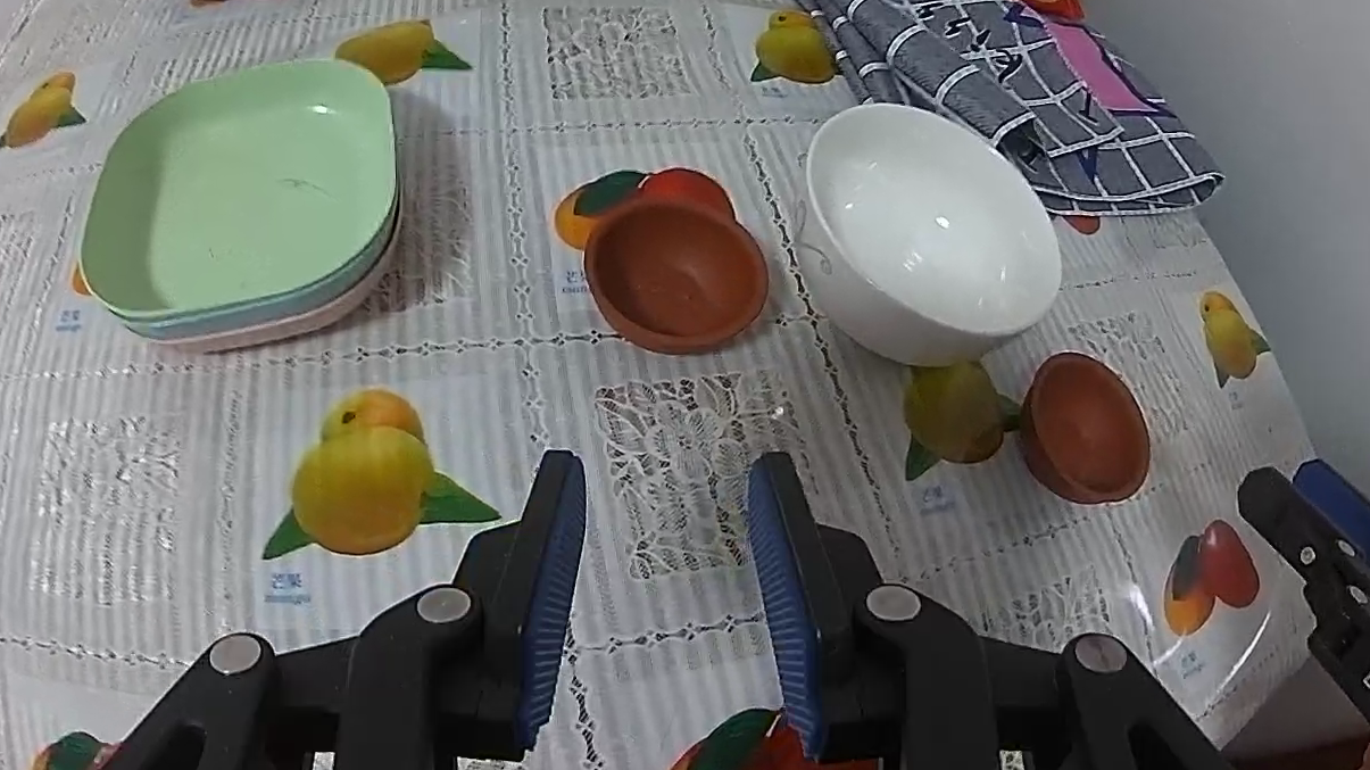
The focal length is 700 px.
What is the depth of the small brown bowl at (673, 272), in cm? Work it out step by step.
Physical span ~ 7.2 cm
Edges: (586, 275), (767, 275)
Span in the image = 767 - 586 = 181 px
Depth = focal length * physical span / span in the image = 700 * 7.2 / 181 = 27.8 cm
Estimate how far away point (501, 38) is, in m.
0.37
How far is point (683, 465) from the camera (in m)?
0.26
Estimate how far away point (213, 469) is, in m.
0.22
